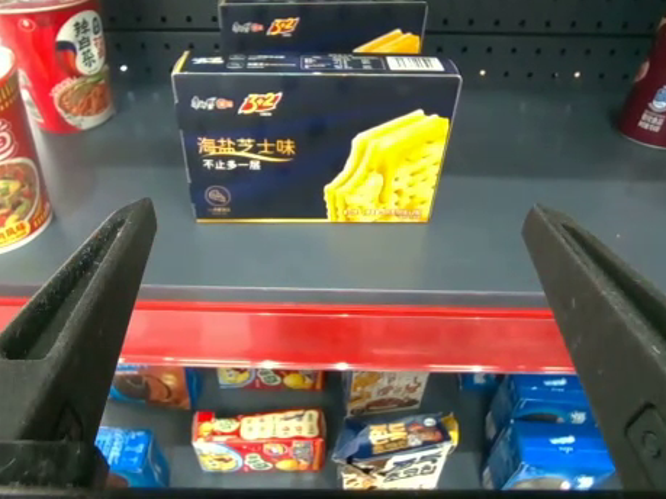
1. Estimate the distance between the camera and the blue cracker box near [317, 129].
about 27.7 centimetres
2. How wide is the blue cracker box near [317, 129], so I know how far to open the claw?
about 10.2 centimetres
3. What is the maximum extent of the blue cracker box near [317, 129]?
about 15.6 centimetres
